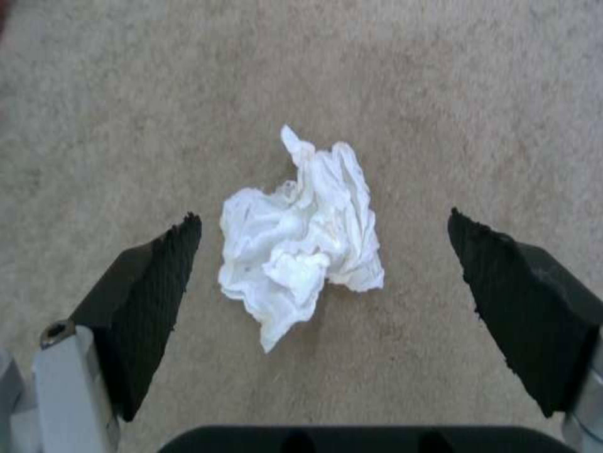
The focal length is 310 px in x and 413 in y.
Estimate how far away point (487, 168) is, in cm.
23.1
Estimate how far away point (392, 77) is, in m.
0.26
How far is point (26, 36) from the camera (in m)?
0.29
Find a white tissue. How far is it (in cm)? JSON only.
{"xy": [306, 233], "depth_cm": 20.2}
